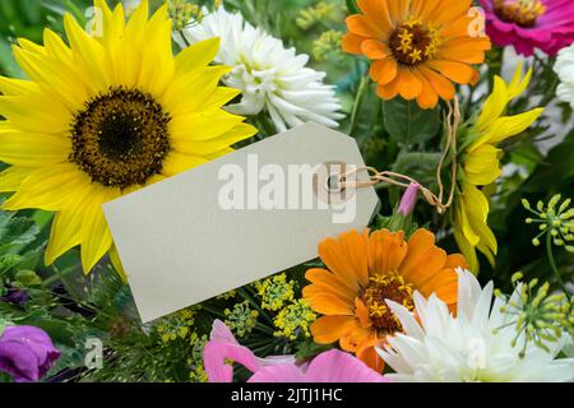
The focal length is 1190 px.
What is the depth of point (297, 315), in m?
0.461
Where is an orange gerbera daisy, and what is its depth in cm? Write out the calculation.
Location: (375, 284)
Opposite edges: (311, 325), (458, 254)
Size in the image = √((458 - 311)² + (325 - 254)²) = 163 px
Physical size ≈ 6.3 cm
Depth = focal length · physical size / size in the image = 1190 · 6.3 / 163 = 46.0 cm
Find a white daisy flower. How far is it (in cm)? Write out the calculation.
Location: (265, 73)
Opposite edges: (190, 23), (336, 126)
Size in the image = √((336 - 190)² + (126 - 23)²) = 179 px
Physical size ≈ 7.7 cm
Depth = focal length · physical size / size in the image = 1190 · 7.7 / 179 = 51.2 cm
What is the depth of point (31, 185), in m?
0.471
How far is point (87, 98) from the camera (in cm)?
47.9
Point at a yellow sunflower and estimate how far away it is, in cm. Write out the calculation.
Location: (487, 165)
Opposite edges: (472, 269), (521, 65)
Size in the image = √((521 - 472)² + (269 - 65)²) = 210 px
Physical size ≈ 8.5 cm
Depth = focal length · physical size / size in the image = 1190 · 8.5 / 210 = 48.2 cm
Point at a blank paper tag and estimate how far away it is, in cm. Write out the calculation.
Location: (236, 218)
Opposite edges: (124, 267), (361, 165)
Size in the image = √((361 - 124)² + (267 - 165)²) = 258 px
Physical size ≈ 10.1 cm
Depth = focal length · physical size / size in the image = 1190 · 10.1 / 258 = 46.6 cm
